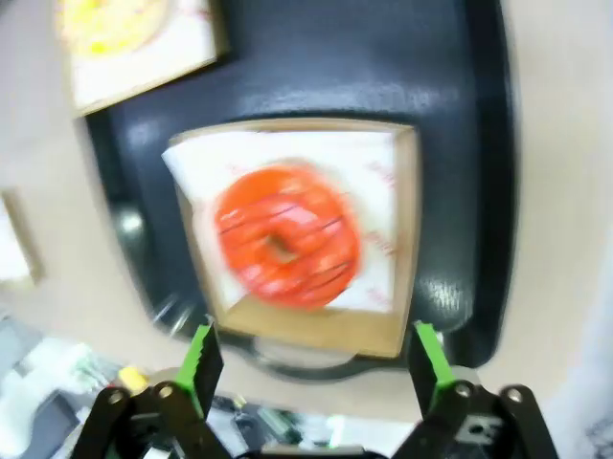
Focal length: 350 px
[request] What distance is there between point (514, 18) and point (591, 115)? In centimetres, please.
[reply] ~7.3 cm.
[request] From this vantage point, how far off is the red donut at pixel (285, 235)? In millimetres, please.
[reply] ~190 mm.
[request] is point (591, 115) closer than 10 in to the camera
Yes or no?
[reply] Yes.
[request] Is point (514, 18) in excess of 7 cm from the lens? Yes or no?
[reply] Yes.
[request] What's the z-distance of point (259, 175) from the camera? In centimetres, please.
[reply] ~18.9 cm.
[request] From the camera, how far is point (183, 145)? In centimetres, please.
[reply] ~19.0 cm.
